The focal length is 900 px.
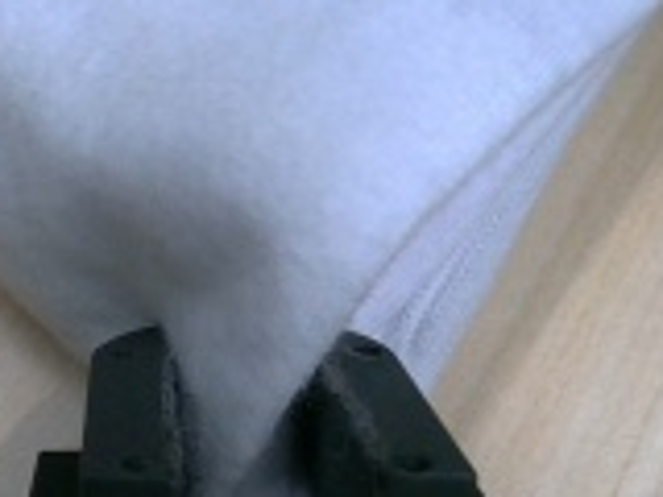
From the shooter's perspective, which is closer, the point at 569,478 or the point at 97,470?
the point at 97,470

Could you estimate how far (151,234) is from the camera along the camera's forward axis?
0.090m

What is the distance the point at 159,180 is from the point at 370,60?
0.023 metres

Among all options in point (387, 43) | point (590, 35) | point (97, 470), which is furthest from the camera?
point (590, 35)

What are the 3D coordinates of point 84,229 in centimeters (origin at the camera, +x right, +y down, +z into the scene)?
(-2.6, -0.2, 9.2)

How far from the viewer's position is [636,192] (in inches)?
5.62

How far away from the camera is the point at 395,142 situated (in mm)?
87

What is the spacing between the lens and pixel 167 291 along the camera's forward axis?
91 millimetres

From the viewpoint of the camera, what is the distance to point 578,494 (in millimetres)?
120

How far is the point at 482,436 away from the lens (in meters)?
0.121

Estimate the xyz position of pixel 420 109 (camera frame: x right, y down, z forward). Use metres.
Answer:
(0.008, -0.013, 0.089)

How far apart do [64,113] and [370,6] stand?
0.036 m

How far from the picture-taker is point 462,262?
0.420 ft

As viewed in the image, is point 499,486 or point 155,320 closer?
point 155,320

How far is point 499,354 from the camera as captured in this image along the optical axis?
12.7 centimetres

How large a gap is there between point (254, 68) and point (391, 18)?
0.017 meters

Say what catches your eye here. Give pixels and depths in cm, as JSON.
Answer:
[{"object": "sock", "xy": [209, 101], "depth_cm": 9.5}]
